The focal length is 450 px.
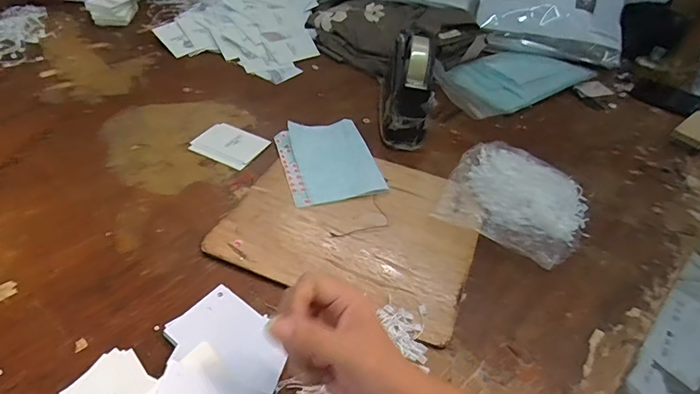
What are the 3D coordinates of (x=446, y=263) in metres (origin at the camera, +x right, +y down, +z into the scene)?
(0.110, 0.076, 0.509)

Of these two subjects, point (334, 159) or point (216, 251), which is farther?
point (334, 159)

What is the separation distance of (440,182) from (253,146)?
266 mm

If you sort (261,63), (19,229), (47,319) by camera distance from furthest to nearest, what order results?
(261,63) → (19,229) → (47,319)

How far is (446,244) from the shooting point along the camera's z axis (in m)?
0.526

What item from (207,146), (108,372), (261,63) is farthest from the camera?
(261,63)

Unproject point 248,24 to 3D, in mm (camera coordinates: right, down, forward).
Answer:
(-194, -328, 849)

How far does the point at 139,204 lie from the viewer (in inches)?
21.57

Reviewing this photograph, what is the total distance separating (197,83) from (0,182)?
31.5 cm

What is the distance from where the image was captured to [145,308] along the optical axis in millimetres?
450

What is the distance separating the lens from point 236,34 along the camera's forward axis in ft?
2.749

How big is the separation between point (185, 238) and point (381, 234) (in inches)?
8.97

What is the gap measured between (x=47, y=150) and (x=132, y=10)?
17.26 inches

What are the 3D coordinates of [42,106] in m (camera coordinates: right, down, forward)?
(-0.460, -0.134, 0.668)

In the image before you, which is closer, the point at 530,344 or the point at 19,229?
the point at 530,344

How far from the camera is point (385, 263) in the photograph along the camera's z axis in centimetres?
50.5

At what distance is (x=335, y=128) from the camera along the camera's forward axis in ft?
2.187

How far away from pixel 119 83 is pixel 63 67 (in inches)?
4.25

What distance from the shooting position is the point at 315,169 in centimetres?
60.8

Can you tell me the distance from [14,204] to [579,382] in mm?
651

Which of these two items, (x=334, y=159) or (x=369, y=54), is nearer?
(x=334, y=159)

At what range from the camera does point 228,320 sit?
0.435 m

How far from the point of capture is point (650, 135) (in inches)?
29.28
